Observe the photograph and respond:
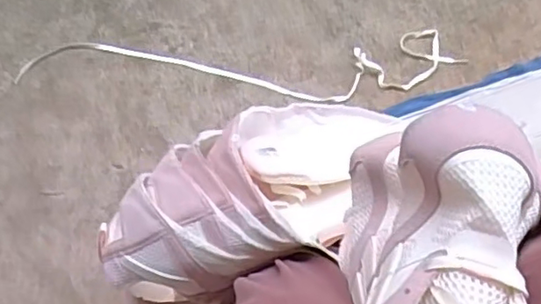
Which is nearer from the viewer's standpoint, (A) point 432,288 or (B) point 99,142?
(A) point 432,288

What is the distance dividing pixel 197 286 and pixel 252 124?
0.17 m

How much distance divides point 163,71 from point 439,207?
0.71 metres

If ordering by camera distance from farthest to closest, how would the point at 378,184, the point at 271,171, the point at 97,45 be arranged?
the point at 97,45 → the point at 271,171 → the point at 378,184

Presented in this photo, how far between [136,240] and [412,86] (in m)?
0.55

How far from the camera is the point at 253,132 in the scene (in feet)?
1.97

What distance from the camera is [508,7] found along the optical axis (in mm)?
977

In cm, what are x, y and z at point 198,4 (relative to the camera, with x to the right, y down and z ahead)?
(-12.5, -25.4, 104.4)

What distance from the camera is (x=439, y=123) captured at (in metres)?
0.33

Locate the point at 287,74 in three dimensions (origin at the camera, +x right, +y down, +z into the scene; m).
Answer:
(0.027, -0.122, 0.947)

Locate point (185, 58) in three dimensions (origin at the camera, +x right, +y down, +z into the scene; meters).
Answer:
(-0.137, -0.152, 0.981)

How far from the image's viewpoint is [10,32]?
105.5 cm

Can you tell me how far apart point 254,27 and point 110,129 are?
0.943ft

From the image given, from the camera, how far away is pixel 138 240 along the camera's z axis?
49.8 centimetres

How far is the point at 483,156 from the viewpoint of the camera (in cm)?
30.5

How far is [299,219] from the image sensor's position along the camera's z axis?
0.53m

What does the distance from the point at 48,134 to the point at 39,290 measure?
0.25 metres

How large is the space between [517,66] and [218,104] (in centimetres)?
45.6

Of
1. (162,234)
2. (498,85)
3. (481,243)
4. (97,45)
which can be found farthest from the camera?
(97,45)

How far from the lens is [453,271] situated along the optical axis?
0.30 meters

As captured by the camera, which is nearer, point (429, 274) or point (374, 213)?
point (429, 274)

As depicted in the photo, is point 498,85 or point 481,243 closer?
point 481,243

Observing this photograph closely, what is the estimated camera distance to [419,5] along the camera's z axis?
3.272 ft
